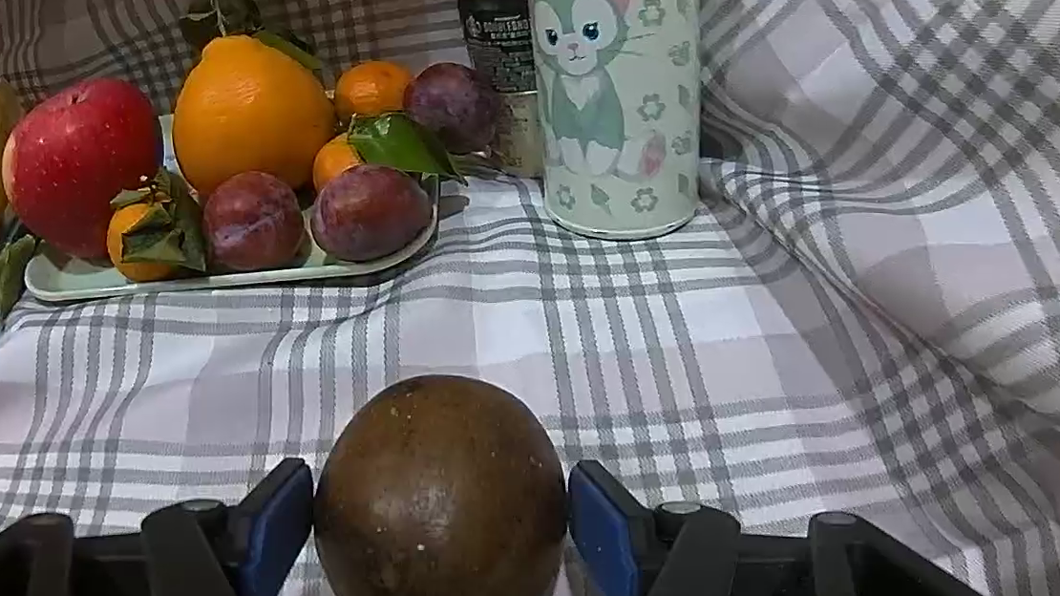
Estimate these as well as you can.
Q: Sliding the plum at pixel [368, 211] straight sideways out of the frame, which way is the longer trip, left or right?
A: Right
Q: If I want to set a napkin beside the plum on the side away from the red apple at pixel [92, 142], which side of the plum is that in the image, left or right?
A: Right
Q: To centre the red apple in the frame, would a left or right pan of the camera help?
A: Left
